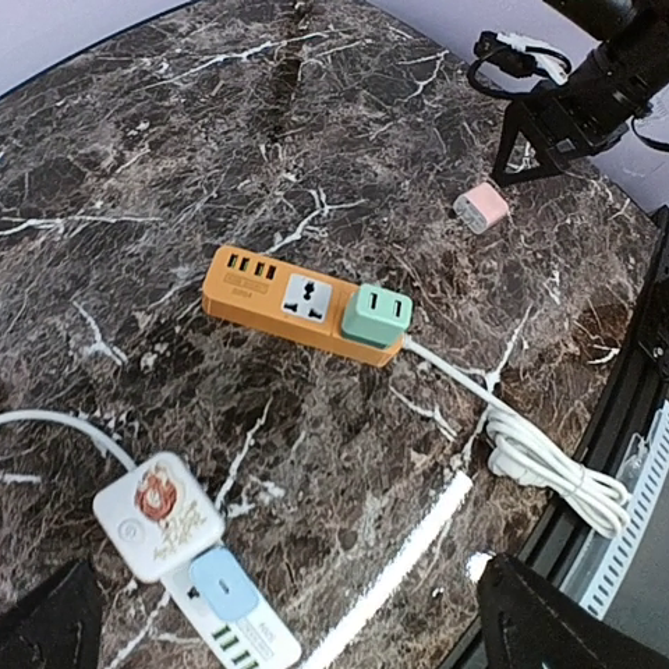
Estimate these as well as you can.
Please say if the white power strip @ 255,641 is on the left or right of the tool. left
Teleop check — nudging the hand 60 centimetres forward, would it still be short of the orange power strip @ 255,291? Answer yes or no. No.
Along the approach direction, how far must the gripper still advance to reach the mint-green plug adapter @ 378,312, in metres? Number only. 0.233
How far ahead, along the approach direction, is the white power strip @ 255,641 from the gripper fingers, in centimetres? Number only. 9.9
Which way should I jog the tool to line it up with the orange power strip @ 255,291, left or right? left
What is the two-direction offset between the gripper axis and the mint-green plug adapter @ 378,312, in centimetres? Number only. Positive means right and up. (+5.8, -2.7)
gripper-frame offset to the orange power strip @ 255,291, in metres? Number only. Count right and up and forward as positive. (-0.027, -0.028, +0.278)
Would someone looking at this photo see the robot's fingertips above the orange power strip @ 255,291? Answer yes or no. No.
